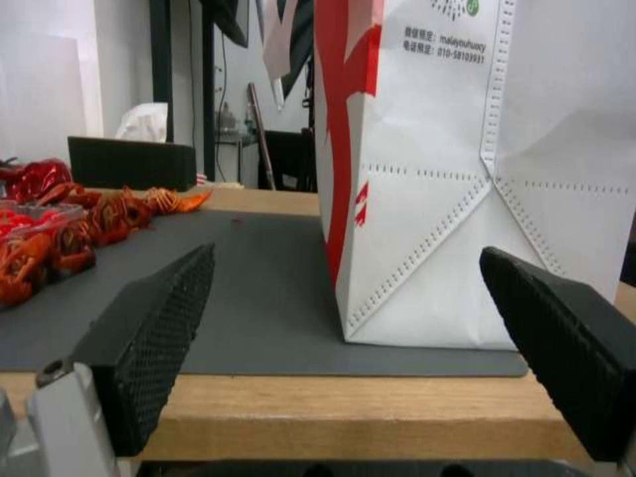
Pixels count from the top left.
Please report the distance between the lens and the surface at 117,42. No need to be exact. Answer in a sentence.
From the lens, the surface at 117,42 is about 0.80 m away.
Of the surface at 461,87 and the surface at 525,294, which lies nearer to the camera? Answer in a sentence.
Comparing the surface at 461,87 and the surface at 525,294, the smaller distance from the camera belongs to the surface at 525,294.
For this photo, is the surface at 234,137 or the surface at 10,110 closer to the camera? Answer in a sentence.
Between the surface at 234,137 and the surface at 10,110, the one that comes first in depth is the surface at 10,110.
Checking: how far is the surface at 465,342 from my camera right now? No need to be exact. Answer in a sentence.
Along the camera's viewing axis, the surface at 465,342 is 0.23 m out.
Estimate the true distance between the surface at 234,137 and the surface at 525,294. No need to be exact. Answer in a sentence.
As the crow flies, the surface at 234,137 to the surface at 525,294 is 1.87 m.
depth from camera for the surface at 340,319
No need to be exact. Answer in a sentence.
In this image, the depth of the surface at 340,319 is roughly 0.26 m.
